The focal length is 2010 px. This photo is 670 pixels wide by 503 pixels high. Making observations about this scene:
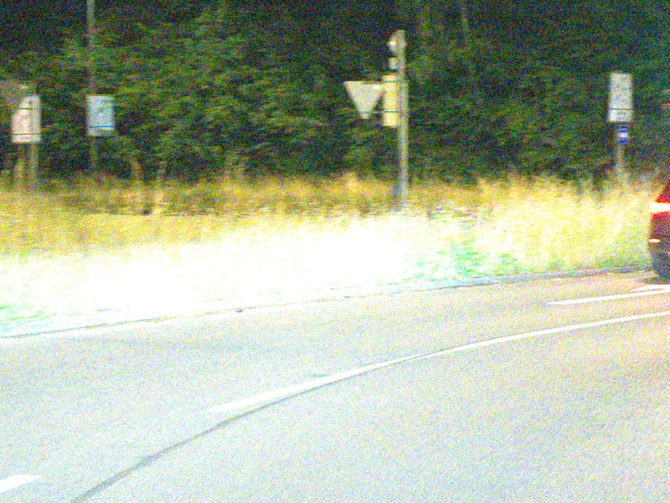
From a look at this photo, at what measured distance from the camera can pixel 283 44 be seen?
249ft

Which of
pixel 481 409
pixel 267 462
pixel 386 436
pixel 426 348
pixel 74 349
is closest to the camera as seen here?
pixel 267 462

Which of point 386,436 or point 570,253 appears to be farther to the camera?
point 570,253

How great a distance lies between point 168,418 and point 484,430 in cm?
192

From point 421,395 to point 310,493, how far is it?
4110 mm

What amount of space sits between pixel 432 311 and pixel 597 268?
6686 millimetres

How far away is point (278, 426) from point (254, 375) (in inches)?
107

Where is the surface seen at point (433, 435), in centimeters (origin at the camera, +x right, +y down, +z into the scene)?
(57, 106, 1170)

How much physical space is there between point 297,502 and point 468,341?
853cm

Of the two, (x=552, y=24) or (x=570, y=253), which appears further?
(x=552, y=24)

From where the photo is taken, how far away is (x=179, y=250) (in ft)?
66.5

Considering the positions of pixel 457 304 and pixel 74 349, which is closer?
pixel 74 349

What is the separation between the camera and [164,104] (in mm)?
76979

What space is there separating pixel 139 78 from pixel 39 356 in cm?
6466

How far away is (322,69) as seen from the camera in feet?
243

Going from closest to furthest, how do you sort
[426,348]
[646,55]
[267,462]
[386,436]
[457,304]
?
[267,462]
[386,436]
[426,348]
[457,304]
[646,55]

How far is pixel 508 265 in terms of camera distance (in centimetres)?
2522

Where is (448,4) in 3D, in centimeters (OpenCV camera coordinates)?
(389, -833, 6845)

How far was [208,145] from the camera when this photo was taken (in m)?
74.5

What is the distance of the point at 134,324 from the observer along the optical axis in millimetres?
18071

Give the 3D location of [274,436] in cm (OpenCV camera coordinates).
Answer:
(-34, 104, 1138)

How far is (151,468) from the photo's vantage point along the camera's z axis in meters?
10.2

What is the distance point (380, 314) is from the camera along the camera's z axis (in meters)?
20.1
